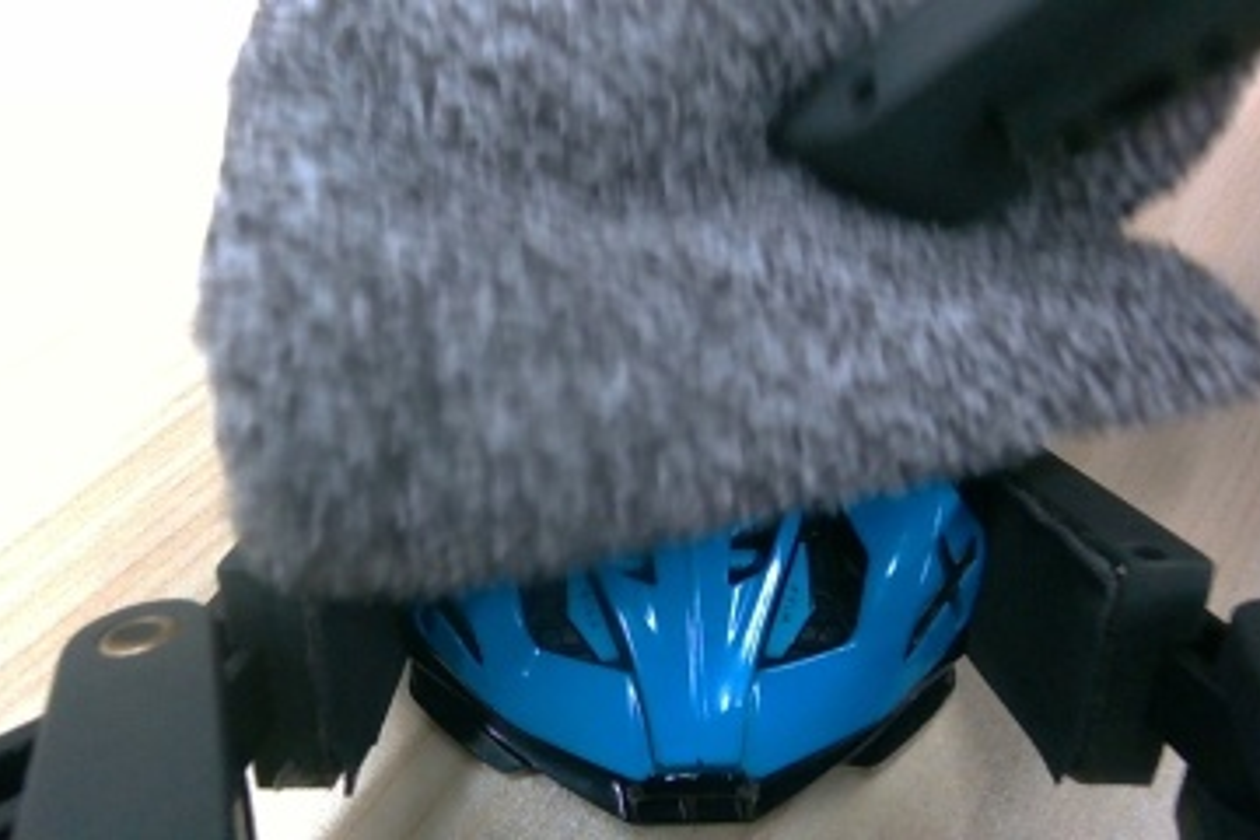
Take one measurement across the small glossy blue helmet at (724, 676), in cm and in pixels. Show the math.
Physical span ≈ 5.4 cm
Edges: (466, 741), (968, 616)
Span in pixels = √((968 - 466)² + (741 - 616)²) = 517 px
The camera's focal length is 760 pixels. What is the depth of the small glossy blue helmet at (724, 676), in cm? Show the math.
Depth = focal length × physical span / span in pixels = 760 × 5.4 / 517 = 7.9 cm
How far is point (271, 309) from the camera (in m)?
0.06
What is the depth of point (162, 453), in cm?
11.5
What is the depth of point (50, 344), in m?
0.13
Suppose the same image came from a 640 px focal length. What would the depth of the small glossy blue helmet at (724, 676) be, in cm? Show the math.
Depth = focal length × physical span / span in pixels = 640 × 5.4 / 517 = 6.7 cm
